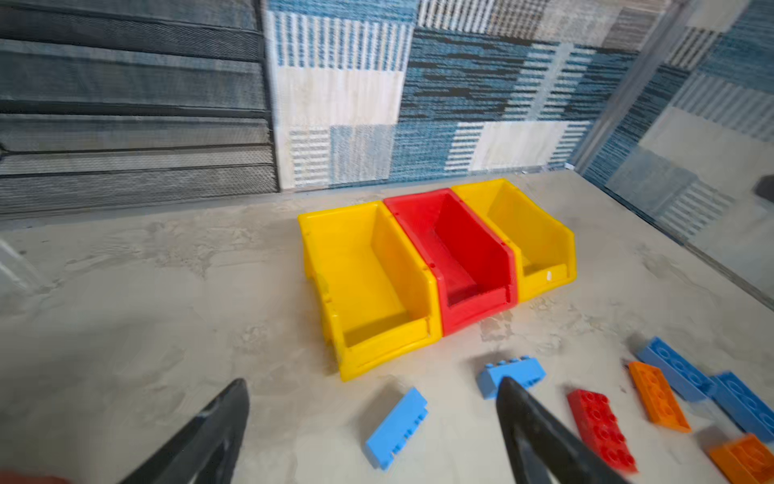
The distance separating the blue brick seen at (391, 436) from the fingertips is 175 mm.
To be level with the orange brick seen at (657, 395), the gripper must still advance 135 mm.
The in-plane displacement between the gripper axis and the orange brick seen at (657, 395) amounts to 324 mm right and 205 mm down.
